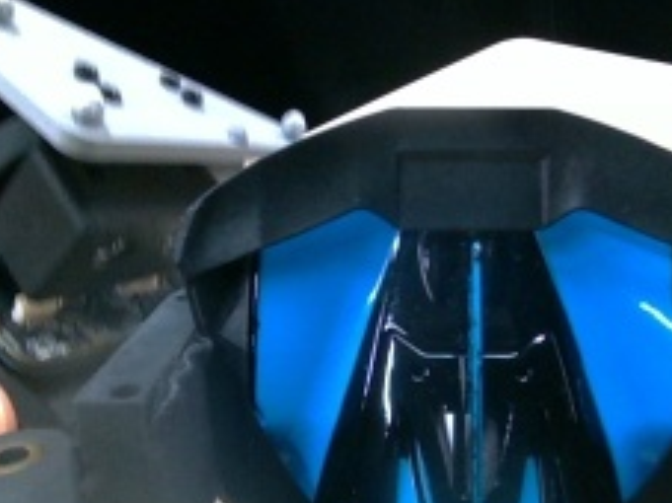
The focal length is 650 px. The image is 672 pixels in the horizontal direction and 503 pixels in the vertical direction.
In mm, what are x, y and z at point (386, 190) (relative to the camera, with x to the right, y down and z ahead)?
(6, -7, 70)

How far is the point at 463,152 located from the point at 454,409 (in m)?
0.029

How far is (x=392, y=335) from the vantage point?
0.241 feet

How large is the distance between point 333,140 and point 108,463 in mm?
40

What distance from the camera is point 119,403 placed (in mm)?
65

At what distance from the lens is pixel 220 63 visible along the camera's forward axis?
0.917 meters

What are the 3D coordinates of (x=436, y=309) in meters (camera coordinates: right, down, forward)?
(0.012, 0.007, 0.073)

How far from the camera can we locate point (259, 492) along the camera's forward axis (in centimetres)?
7.6

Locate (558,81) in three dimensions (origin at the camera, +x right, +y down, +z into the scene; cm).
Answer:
(18.2, -13.9, 51.7)

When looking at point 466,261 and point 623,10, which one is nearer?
point 466,261

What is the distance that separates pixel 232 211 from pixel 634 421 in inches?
2.03

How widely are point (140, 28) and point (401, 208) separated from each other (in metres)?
0.864

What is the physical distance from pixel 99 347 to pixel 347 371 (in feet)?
0.293

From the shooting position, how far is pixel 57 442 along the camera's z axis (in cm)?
6.6

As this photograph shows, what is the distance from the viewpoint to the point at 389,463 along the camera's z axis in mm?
74

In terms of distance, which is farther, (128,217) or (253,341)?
(128,217)

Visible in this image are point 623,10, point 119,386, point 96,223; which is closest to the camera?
point 119,386

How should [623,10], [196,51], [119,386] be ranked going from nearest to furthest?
[119,386]
[196,51]
[623,10]

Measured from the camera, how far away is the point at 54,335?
0.465 feet

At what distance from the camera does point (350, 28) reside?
1009mm

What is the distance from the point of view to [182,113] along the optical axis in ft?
0.434

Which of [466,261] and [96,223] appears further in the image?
[96,223]
